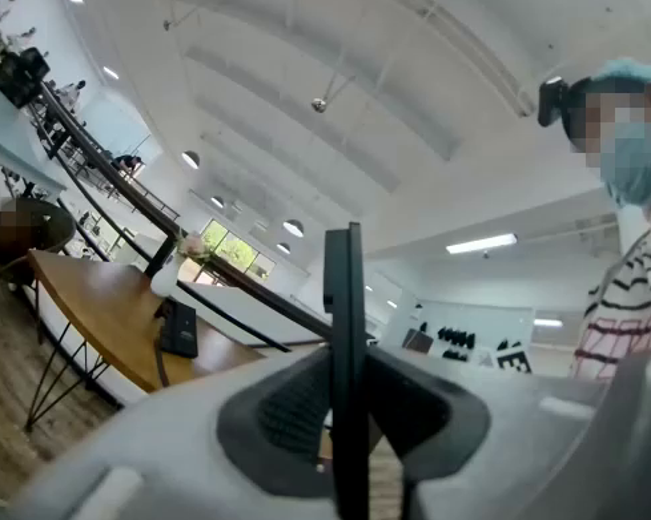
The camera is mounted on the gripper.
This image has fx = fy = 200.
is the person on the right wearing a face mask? yes, they have a light blue mask on.
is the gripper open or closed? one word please closed
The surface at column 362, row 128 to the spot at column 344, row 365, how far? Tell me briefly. Estimated: 3.7 metres.
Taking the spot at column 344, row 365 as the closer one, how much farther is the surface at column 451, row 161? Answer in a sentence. My estimate is 2.3 metres.
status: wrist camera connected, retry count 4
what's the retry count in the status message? the retry count is 4.
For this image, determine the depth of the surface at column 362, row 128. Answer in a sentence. It's roughly 3.0 metres from the lens.
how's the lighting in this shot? the room is brightly lit, with ceiling lights on and some daylight from a window.
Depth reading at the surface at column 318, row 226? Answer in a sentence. The depth is 6.1 metres.
